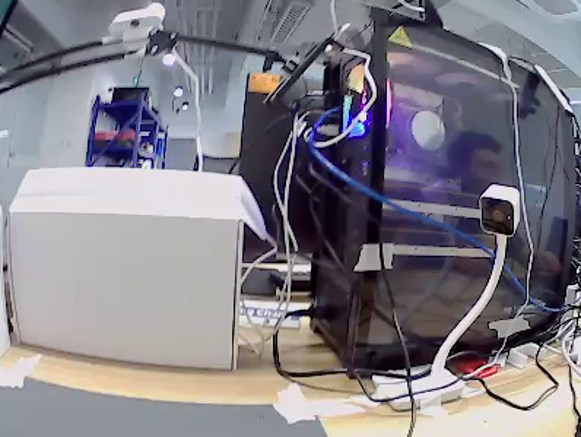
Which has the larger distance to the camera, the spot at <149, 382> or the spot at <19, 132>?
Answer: spot at <19, 132>
